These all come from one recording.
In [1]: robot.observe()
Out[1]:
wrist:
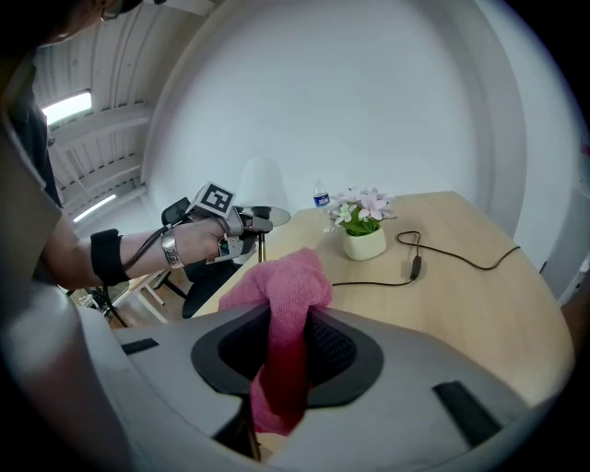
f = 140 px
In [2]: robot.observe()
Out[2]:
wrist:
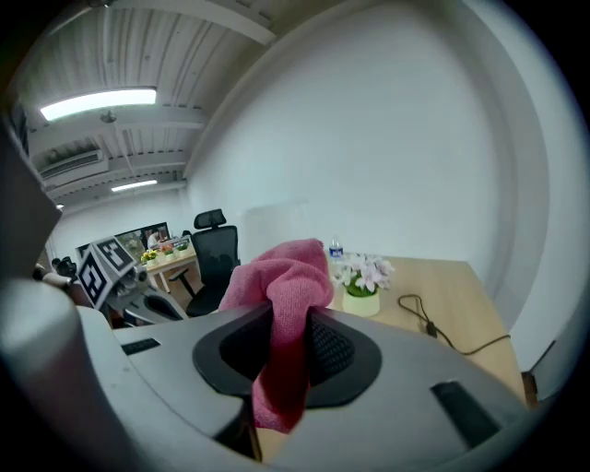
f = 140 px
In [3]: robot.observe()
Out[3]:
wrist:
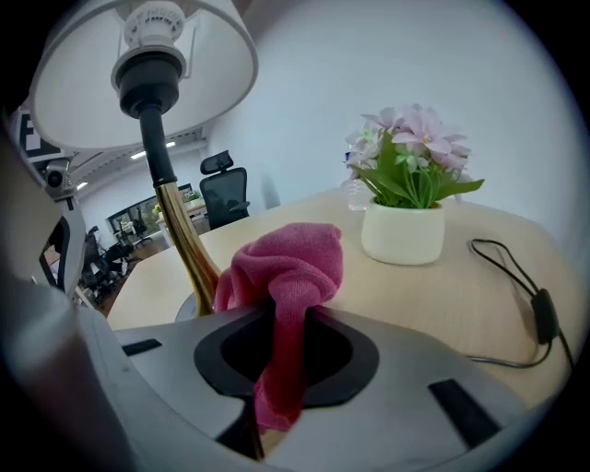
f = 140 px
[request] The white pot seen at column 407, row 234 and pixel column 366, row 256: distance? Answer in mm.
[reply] 69 millimeters
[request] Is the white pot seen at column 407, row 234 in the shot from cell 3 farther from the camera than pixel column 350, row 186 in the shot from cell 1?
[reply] nope
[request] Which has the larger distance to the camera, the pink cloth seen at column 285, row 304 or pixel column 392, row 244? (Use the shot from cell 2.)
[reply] pixel column 392, row 244
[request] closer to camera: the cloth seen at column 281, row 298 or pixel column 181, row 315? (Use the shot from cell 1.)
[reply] the cloth seen at column 281, row 298
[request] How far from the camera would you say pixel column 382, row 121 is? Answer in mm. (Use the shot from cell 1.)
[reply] 521 millimeters
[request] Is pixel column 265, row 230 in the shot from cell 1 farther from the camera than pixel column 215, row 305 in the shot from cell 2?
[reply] nope
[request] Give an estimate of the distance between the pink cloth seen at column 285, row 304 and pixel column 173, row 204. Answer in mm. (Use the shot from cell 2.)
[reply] 5362 millimeters
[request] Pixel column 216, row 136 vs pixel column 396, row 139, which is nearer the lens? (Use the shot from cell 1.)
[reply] pixel column 396, row 139
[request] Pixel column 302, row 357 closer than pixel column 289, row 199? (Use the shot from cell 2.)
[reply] yep
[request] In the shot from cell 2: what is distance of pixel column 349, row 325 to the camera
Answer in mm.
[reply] 66 millimeters
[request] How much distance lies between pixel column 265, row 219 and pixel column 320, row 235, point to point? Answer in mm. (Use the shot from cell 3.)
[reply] 370 millimeters
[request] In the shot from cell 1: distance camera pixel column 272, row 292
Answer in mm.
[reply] 96 millimeters
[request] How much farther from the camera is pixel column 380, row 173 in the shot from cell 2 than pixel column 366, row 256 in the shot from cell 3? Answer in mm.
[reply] 487 millimeters
